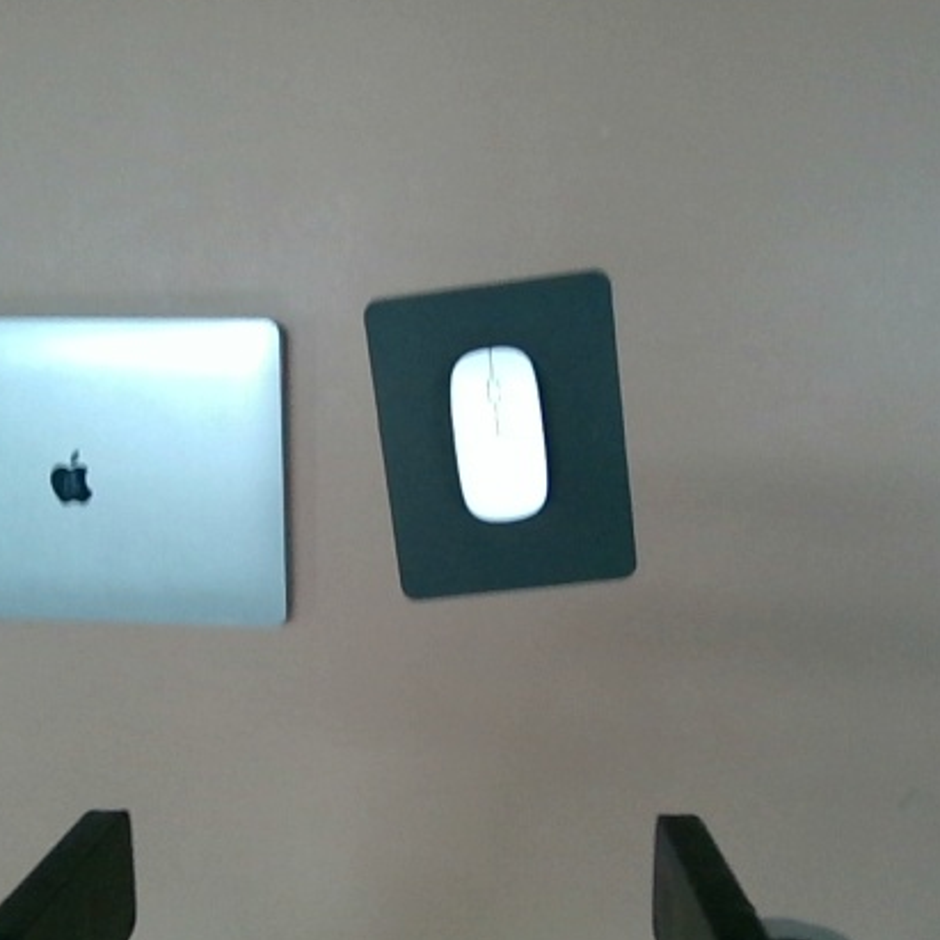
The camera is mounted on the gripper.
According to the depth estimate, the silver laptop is 621 millimetres from the camera.
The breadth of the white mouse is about 57 millimetres.
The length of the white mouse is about 115 millimetres.
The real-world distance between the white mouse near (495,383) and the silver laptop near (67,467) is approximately 306 millimetres.
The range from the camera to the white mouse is 575 millimetres.
